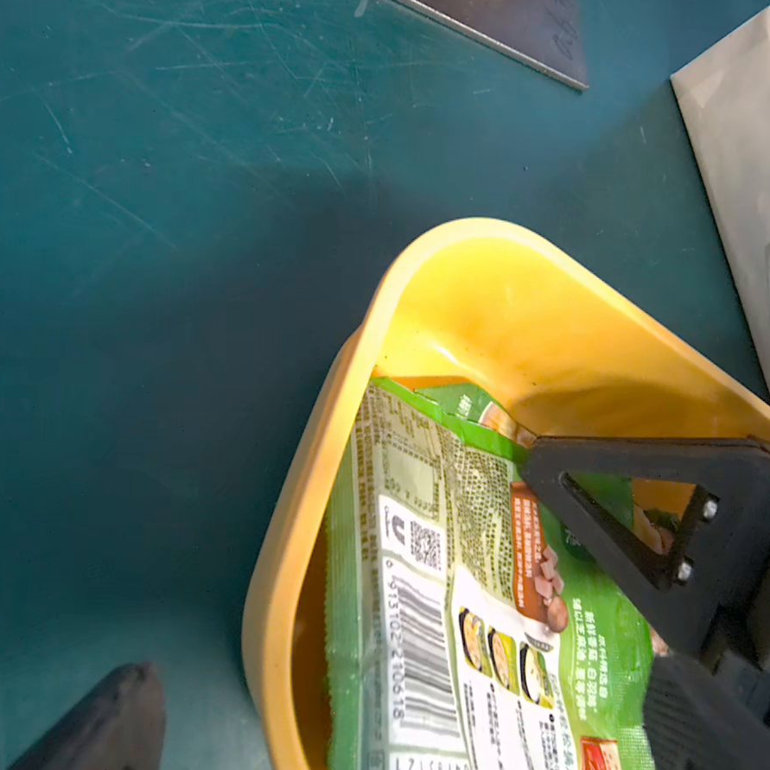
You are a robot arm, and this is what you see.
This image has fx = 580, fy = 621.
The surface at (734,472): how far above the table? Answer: 8.0 centimetres
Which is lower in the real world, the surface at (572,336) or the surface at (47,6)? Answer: the surface at (47,6)
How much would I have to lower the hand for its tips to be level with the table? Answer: 9.5 centimetres
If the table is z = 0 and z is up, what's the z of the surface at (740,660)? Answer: 7.8 centimetres
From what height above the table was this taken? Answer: 18.8 centimetres
